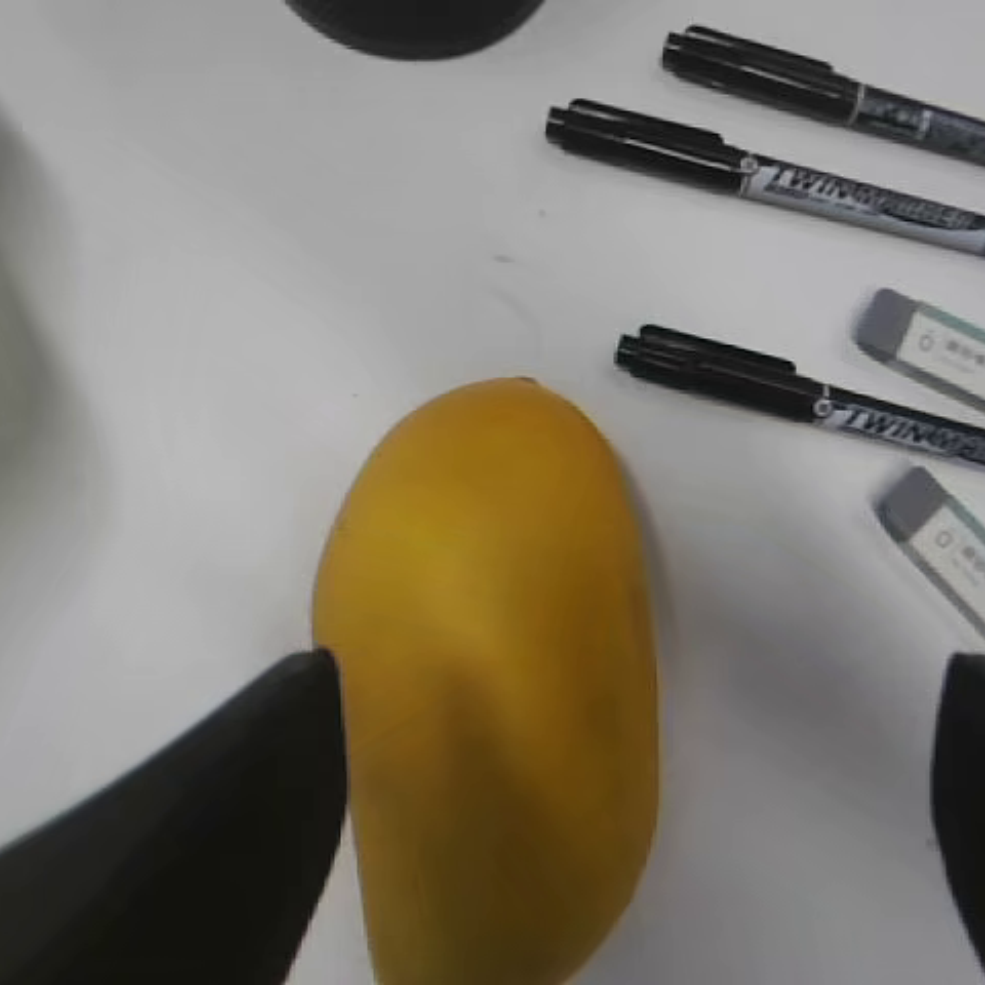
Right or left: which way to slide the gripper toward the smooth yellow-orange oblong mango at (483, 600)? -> left
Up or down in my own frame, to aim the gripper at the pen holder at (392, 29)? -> up
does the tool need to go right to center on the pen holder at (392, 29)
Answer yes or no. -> no
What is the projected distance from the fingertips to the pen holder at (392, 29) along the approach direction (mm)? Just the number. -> 150
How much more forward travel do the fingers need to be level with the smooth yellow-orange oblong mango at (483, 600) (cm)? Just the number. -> 4.6
